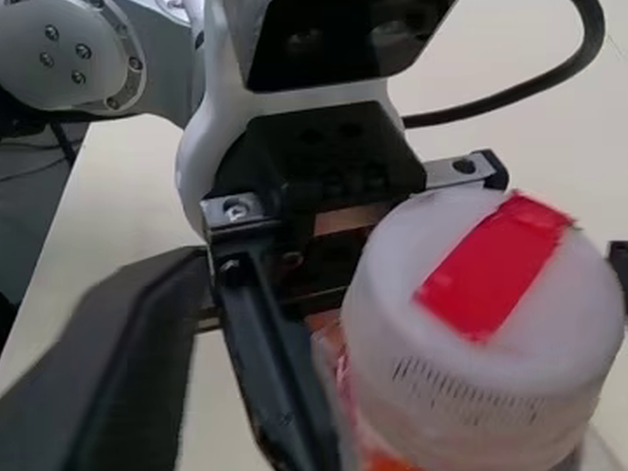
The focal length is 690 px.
A straight line from the surface at x=468, y=372 to the surface at x=182, y=7 would be 18.9 centimeters long.
A straight line from the surface at x=442, y=374 to the surface at x=109, y=391 would be 4.5 centimeters long.
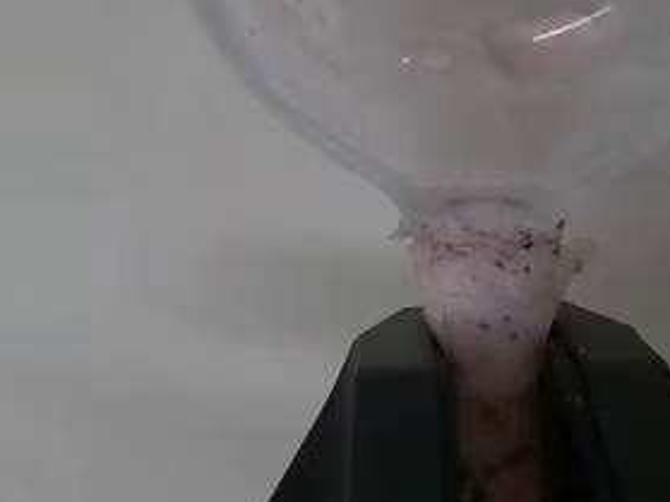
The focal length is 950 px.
A straight line from the surface at x=565, y=380 to the surface at x=457, y=181 would be 2.1 centimeters long.
A straight line from the surface at x=219, y=291 to the surface at x=474, y=469 would be 6.3 centimeters long.
